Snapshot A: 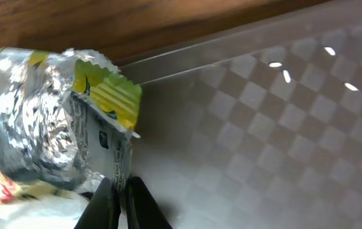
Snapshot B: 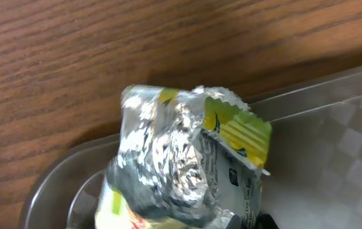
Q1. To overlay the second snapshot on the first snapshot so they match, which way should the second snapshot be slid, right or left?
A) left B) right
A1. A

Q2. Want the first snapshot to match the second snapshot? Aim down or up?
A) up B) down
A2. A

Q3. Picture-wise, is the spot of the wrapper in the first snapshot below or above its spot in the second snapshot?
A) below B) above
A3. B

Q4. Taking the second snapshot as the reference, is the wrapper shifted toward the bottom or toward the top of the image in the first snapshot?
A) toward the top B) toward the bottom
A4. A

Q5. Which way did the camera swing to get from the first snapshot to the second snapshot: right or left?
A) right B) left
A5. B

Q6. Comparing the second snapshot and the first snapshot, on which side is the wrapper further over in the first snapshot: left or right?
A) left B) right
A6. A

